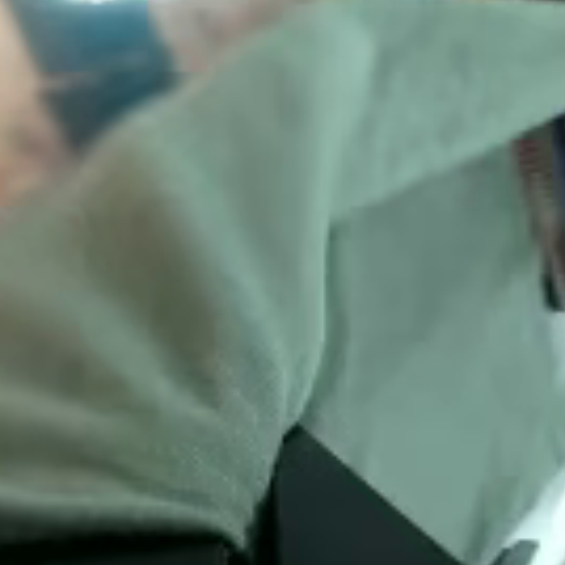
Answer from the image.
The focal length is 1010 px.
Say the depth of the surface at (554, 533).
About 73.1 cm
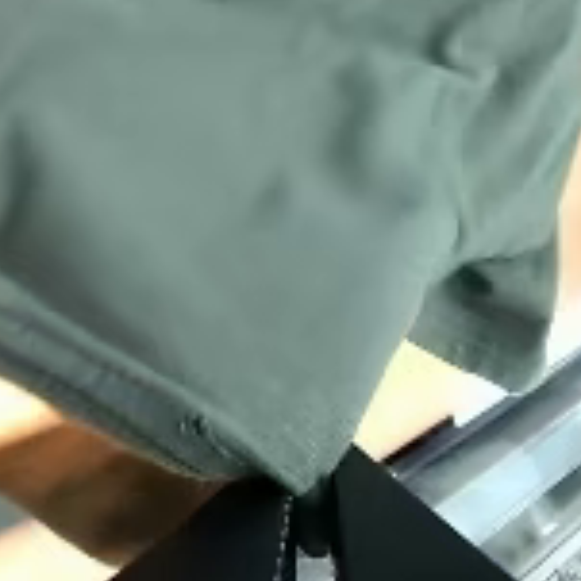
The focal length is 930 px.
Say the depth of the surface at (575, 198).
About 54.9 cm
